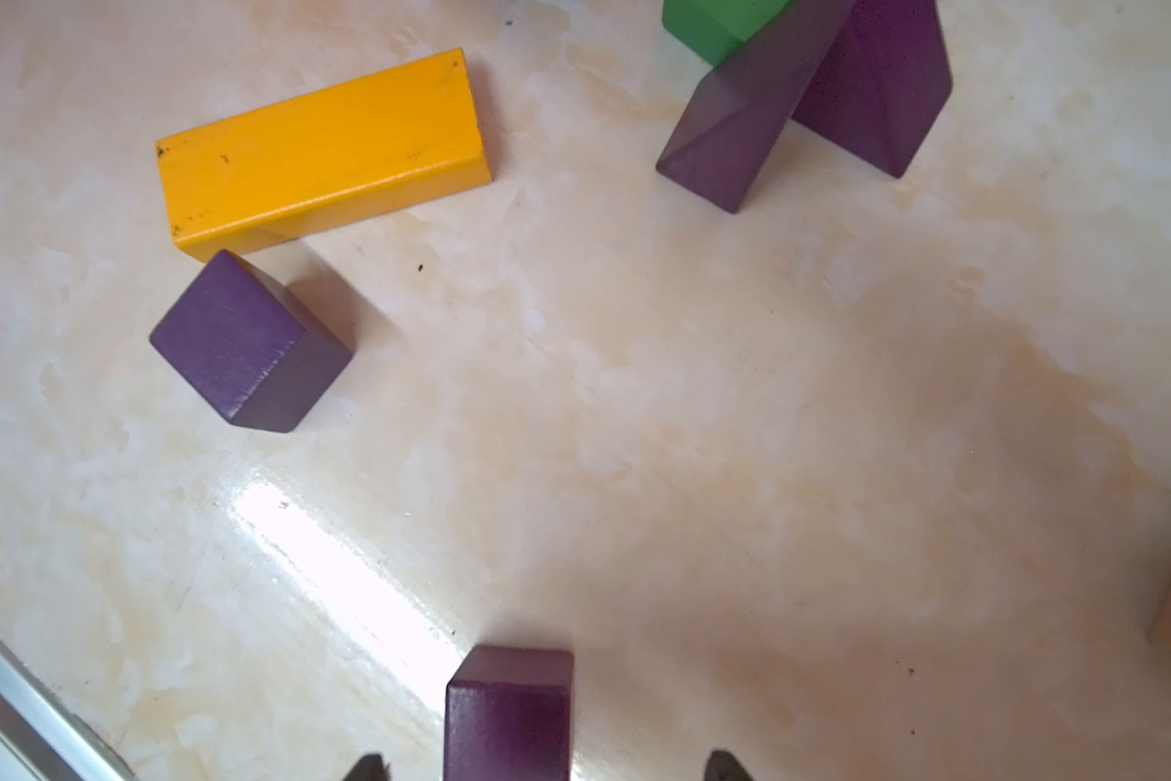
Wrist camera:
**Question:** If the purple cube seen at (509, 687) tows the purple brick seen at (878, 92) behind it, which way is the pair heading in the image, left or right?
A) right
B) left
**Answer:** B)

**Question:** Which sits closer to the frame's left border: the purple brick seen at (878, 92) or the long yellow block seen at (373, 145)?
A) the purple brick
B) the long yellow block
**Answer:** B)

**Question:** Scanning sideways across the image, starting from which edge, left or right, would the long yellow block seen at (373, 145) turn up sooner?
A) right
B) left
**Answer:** B)

